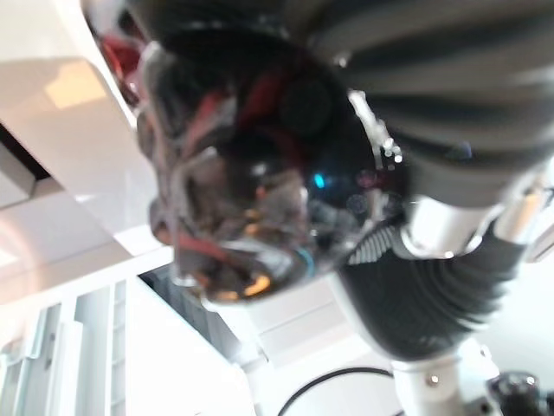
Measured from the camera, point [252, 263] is 6.8cm away.
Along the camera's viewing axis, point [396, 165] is 7.3cm out.
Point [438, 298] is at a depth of 13.0cm.
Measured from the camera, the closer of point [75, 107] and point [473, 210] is point [473, 210].
